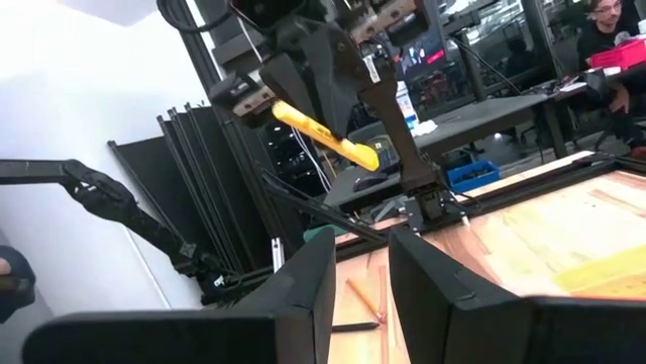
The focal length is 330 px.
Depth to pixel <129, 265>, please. 10.2 feet
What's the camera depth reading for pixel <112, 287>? 10.3 feet
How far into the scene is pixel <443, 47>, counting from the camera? 3.5 feet
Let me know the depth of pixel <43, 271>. 10.5 feet
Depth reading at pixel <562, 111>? 9.5 feet
